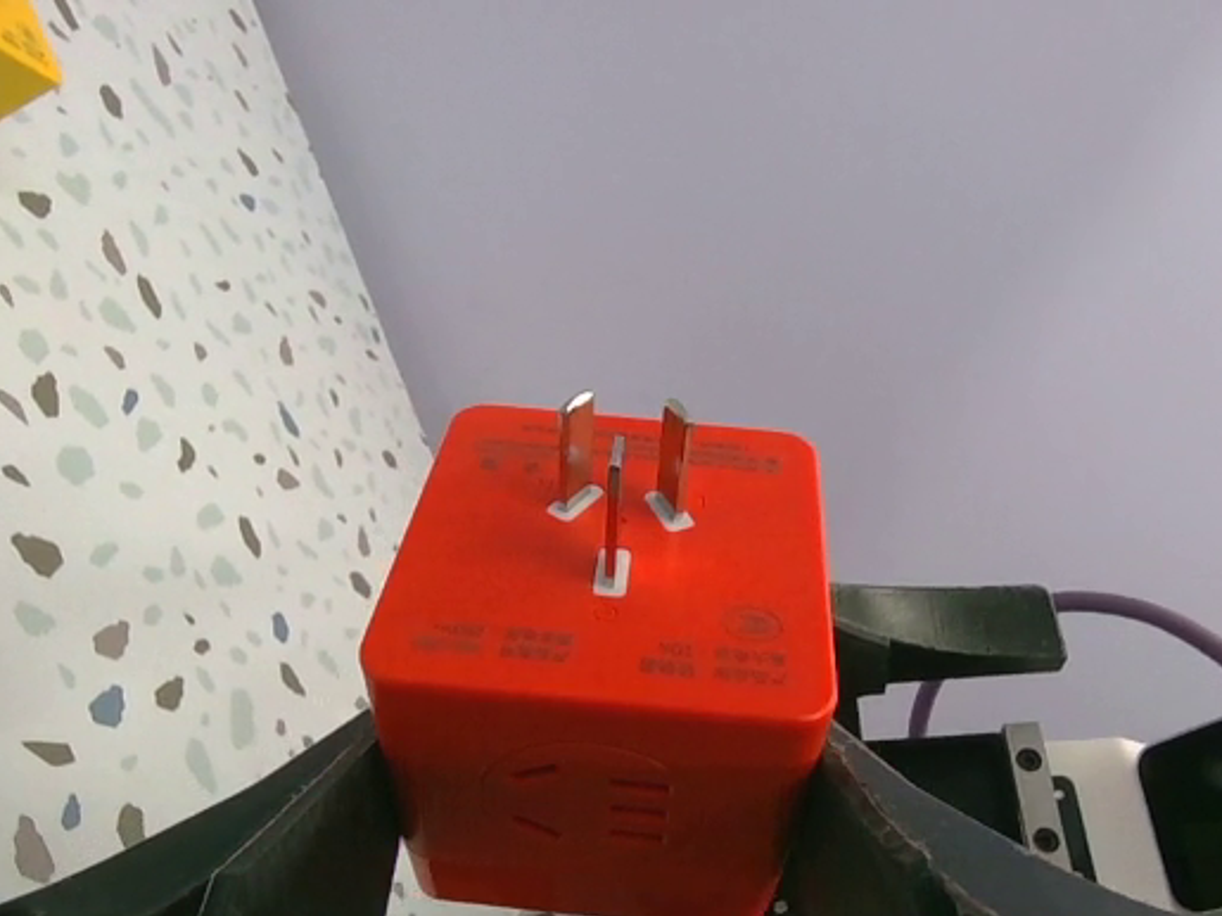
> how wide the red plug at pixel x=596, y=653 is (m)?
about 0.058 m
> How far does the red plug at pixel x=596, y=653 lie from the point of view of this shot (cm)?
about 11.5 cm
